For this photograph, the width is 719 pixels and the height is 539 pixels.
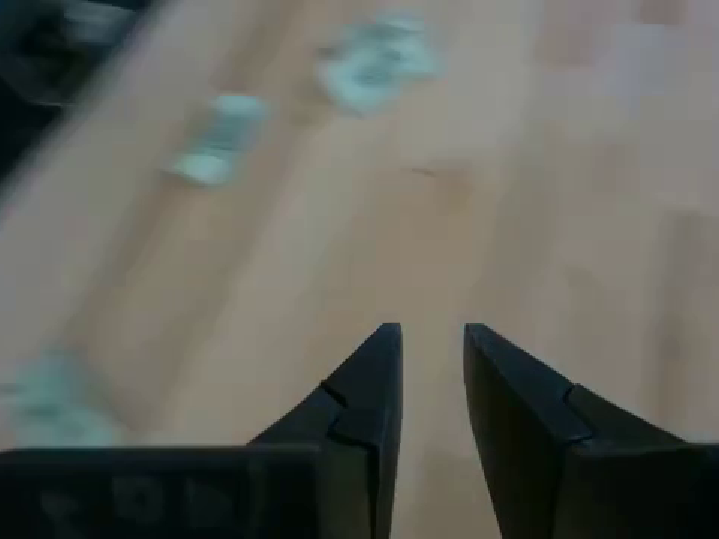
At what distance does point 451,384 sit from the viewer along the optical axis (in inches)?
7.43

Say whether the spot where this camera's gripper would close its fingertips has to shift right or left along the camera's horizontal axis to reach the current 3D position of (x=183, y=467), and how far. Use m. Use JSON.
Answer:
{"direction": "left", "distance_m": 0.032}

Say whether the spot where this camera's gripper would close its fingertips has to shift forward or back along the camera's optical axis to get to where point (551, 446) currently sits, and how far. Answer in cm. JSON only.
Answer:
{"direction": "back", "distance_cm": 4.8}

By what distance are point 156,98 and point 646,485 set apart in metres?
0.304

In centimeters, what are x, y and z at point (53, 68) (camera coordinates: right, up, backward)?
(-15.8, 10.4, -26.3)

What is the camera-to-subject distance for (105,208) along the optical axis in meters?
0.251

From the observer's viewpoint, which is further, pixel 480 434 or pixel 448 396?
pixel 448 396

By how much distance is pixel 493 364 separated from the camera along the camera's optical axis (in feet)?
0.271

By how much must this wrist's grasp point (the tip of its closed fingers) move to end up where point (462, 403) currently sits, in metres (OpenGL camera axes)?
(0.020, -0.034, -0.076)

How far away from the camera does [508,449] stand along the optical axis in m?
0.077

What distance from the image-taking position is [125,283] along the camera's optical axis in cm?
22.9

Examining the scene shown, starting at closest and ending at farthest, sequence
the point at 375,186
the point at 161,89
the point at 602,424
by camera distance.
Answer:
1. the point at 602,424
2. the point at 375,186
3. the point at 161,89

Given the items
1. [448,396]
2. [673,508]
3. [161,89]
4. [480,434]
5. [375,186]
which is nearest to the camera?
[673,508]

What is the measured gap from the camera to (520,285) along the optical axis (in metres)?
0.204

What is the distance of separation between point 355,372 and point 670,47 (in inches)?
11.19

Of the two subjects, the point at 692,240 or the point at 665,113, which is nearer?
the point at 692,240

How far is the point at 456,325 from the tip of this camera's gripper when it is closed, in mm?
94

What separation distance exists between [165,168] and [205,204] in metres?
0.035

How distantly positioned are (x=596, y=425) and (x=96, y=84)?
319 mm

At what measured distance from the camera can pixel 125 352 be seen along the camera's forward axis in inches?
8.37

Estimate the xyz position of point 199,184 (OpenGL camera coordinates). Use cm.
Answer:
(-7.9, 4.2, -25.0)

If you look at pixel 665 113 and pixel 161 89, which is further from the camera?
pixel 161 89

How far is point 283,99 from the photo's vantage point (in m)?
0.271

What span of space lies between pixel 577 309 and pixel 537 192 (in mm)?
60

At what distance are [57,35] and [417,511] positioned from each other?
28.5cm

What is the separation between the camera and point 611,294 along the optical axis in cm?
19.6

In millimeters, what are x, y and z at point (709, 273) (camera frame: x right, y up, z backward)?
(148, -2, -195)
